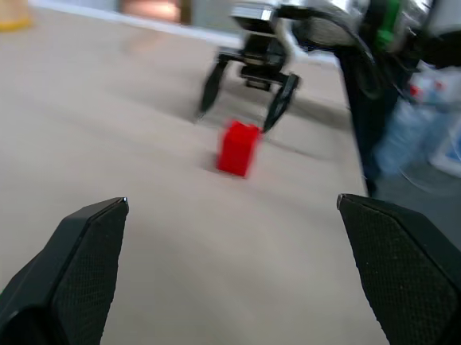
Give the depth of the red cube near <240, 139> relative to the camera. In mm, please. Somewhere near 269 mm.
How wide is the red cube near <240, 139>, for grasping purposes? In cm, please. Close to 2.9 cm.
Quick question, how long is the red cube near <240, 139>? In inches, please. Estimated 1.7 in.
